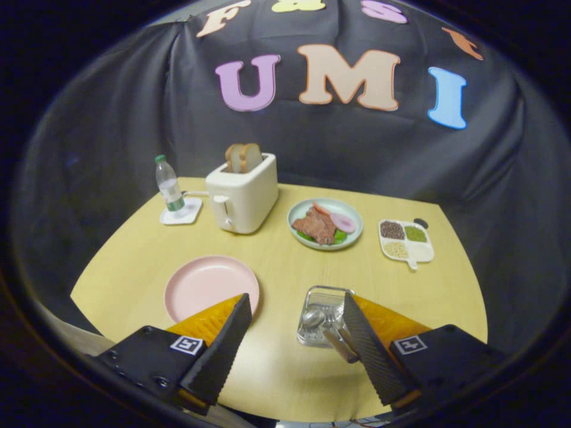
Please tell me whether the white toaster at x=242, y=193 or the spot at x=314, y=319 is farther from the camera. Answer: white toaster
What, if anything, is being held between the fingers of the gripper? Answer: The gripper does not appear to be holding anything.
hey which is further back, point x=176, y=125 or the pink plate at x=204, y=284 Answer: point x=176, y=125
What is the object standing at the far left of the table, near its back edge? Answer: A plastic bottle
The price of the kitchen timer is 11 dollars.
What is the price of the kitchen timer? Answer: 11 dollars
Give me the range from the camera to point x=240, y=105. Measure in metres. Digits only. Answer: 0.664
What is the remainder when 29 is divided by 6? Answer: Five
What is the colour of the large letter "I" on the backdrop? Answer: The letter "I" is blue.
